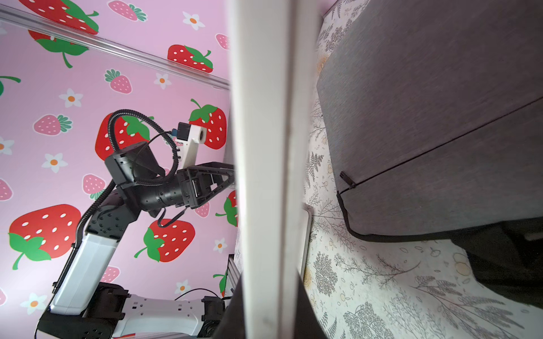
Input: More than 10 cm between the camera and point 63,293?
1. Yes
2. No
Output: 1. Yes
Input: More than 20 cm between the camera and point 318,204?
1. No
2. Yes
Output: 2. Yes
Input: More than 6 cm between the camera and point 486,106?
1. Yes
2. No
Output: 1. Yes
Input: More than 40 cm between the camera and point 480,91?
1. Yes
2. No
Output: 2. No
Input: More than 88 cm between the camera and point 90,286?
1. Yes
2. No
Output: 2. No
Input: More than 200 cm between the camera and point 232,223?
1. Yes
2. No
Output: 2. No
